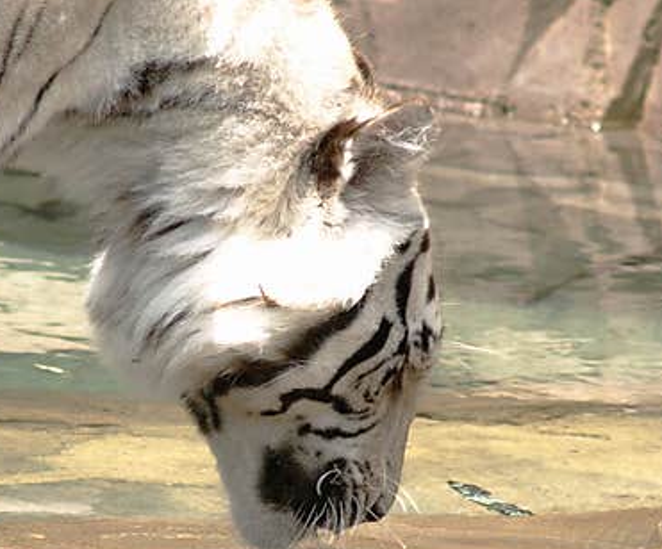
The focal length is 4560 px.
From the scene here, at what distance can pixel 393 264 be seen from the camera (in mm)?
6727

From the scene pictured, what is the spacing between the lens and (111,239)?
6858mm

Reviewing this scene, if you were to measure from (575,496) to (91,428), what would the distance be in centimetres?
132

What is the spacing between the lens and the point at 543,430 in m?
10.9

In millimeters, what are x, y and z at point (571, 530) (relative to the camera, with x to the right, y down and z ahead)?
(415, 441, 7858)

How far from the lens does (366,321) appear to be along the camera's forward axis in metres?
6.71

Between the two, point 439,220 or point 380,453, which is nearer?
point 380,453

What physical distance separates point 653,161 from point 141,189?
12293 mm

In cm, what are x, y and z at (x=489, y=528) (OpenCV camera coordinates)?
(28, 45, 812)

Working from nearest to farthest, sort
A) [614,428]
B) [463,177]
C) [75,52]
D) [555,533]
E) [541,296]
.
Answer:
[75,52] → [555,533] → [614,428] → [541,296] → [463,177]

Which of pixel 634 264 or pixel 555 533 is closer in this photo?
pixel 555 533

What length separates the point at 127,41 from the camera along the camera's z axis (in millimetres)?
6419

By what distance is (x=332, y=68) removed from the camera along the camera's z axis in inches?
262

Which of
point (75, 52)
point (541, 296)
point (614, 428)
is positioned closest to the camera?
point (75, 52)

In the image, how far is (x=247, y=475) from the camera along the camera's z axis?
6.88 meters

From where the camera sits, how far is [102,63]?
6382 mm

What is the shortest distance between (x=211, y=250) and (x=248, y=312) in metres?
0.11

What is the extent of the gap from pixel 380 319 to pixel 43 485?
254 cm

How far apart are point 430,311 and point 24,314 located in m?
6.41

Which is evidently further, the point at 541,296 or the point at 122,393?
the point at 541,296

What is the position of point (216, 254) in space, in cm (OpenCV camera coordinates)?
(-17, -3, 661)

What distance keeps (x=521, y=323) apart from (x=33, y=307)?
4.74 feet

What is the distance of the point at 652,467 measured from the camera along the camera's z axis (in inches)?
402
